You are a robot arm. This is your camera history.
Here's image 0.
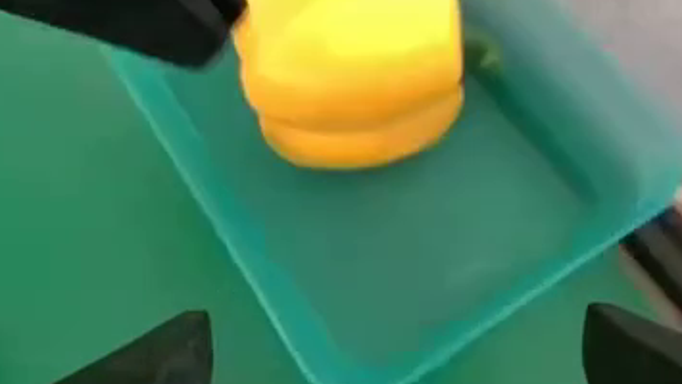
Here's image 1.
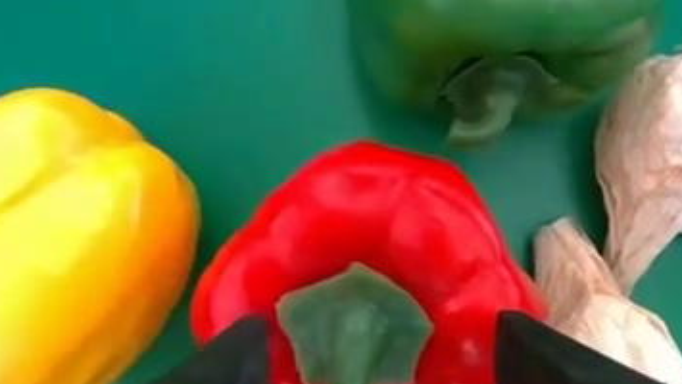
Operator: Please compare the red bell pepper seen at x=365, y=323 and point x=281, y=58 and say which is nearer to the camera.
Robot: The red bell pepper seen at x=365, y=323
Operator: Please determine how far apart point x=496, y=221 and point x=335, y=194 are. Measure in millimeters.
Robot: ~89 mm
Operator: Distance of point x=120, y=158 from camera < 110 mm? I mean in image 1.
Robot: No
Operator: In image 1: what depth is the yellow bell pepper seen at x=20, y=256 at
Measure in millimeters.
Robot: ~140 mm
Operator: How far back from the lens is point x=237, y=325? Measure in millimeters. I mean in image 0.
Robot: ~249 mm
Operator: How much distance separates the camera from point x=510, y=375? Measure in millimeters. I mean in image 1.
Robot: ~104 mm
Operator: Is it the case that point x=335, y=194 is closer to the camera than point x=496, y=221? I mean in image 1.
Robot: Yes
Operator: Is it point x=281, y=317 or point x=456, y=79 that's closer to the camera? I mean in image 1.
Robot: Point x=281, y=317
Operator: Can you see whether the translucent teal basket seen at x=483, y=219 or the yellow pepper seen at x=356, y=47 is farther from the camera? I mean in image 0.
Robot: The translucent teal basket
